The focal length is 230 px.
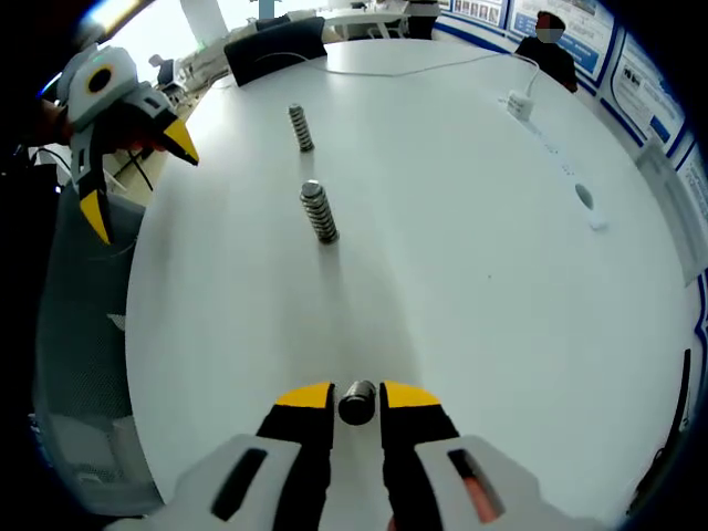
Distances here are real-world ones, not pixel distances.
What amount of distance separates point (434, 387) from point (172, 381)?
0.718ft

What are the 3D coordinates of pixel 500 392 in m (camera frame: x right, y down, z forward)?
(0.101, 0.083, 0.127)

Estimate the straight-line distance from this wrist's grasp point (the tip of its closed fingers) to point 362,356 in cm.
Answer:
2.2

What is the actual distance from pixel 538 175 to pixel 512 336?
0.194 meters

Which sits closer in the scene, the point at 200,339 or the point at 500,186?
the point at 200,339

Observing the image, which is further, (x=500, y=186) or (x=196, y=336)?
(x=500, y=186)

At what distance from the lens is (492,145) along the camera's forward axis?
0.688 ft

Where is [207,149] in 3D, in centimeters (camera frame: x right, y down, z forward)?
(-22.0, -18.2, 25.2)

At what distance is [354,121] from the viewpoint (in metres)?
0.235

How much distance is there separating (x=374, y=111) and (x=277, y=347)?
0.929 ft

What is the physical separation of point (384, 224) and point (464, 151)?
13.4 centimetres

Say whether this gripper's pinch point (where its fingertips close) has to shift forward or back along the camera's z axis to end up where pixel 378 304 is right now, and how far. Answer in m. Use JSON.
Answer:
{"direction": "forward", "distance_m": 0.032}

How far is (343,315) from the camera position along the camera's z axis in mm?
156

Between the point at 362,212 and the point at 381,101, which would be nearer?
the point at 362,212

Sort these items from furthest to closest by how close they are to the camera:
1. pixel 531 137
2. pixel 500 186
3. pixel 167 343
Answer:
pixel 531 137
pixel 500 186
pixel 167 343

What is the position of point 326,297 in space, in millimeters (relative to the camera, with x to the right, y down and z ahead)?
(-22, 16, 162)

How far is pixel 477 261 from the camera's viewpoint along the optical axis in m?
0.162

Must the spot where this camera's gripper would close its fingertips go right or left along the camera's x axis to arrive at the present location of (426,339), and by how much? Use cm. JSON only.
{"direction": "right", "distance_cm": 4.1}

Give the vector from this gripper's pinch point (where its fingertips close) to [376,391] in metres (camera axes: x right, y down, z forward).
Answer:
(0.008, 0.013, 0.011)

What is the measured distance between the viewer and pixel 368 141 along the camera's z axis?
0.218m

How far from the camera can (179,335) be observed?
0.158 m

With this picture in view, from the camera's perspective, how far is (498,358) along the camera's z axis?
5.35 inches

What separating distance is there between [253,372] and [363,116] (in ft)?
0.951

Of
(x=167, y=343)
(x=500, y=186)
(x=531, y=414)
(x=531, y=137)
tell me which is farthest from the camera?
(x=531, y=137)

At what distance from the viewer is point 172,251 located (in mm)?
191

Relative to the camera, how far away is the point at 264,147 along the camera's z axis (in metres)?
0.231

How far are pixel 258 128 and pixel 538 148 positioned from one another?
0.383 m
